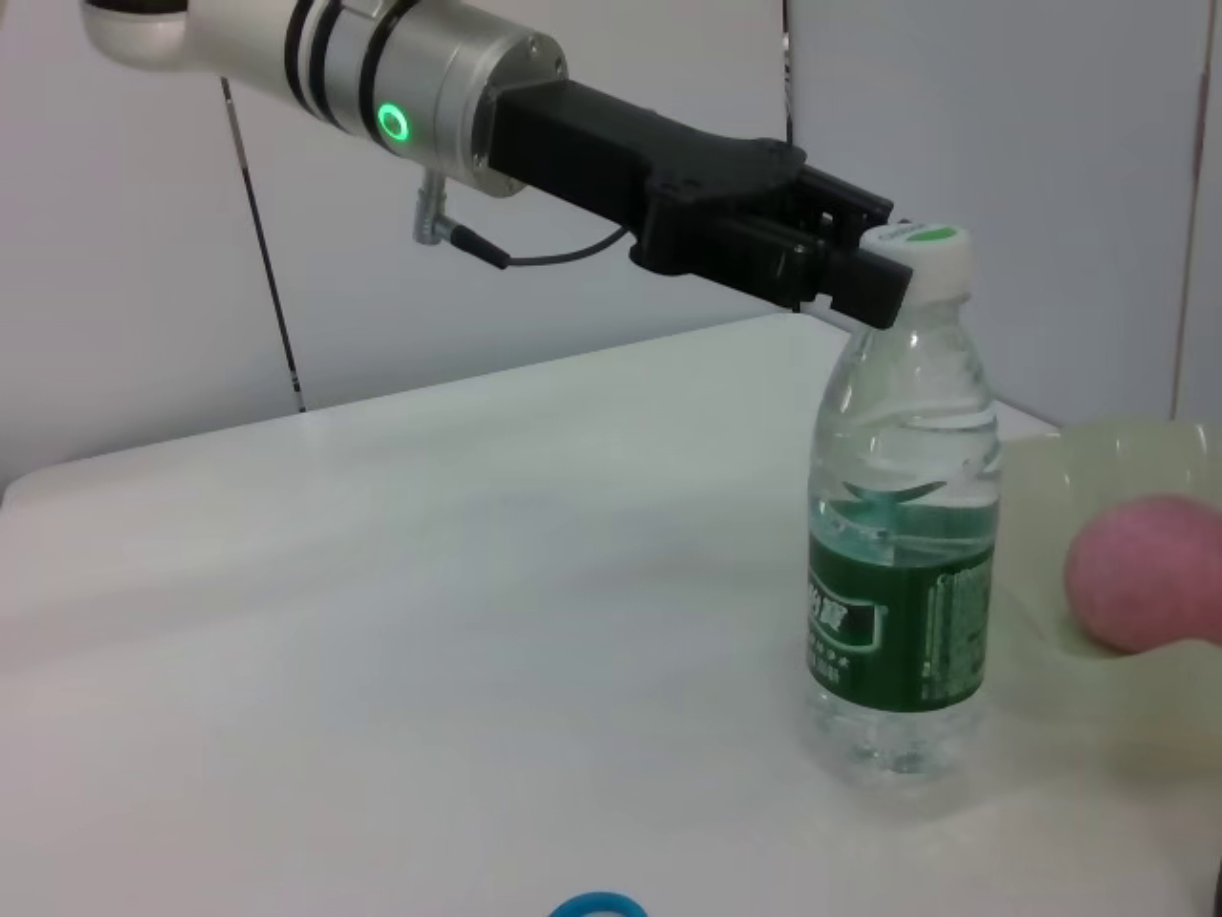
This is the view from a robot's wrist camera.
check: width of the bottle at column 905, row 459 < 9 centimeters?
yes
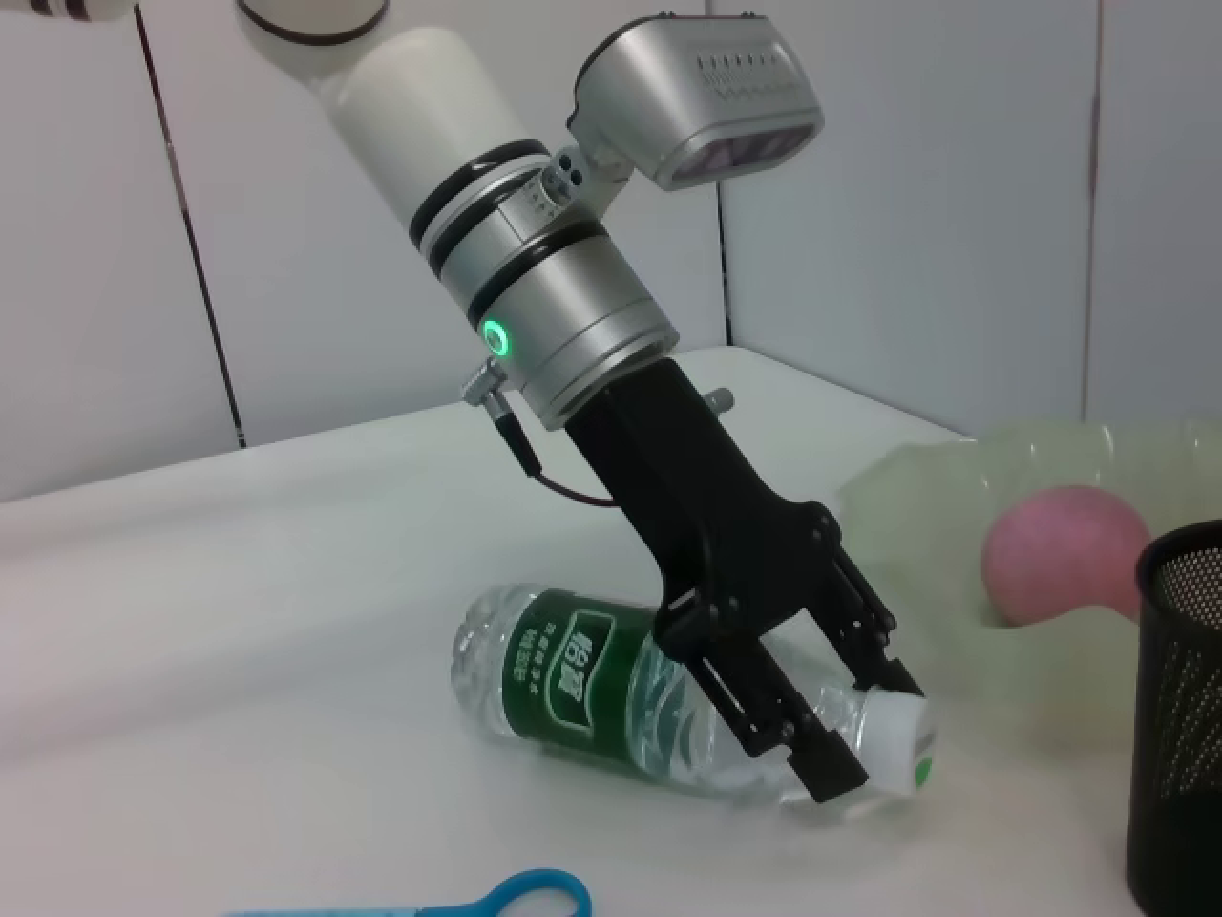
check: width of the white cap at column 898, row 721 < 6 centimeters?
yes
